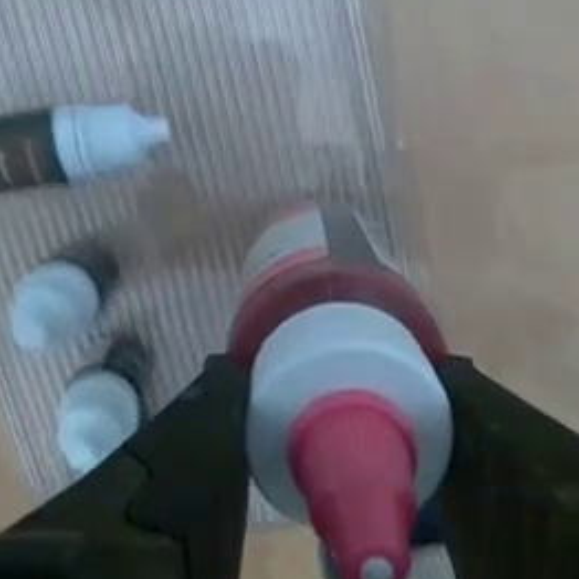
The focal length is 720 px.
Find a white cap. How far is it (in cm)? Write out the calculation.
Position in the image: (104, 135)
Edges: (57, 144), (169, 139)
Apparent size = sqrt((169 - 57)^2 + (144 - 139)^2) = 112 px
True size ≈ 2.7 cm
Distance = focal length * true size / apparent size = 720 * 2.7 / 112 = 17.4 cm
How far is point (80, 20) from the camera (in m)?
0.175
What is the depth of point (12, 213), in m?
0.186
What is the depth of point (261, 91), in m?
0.181
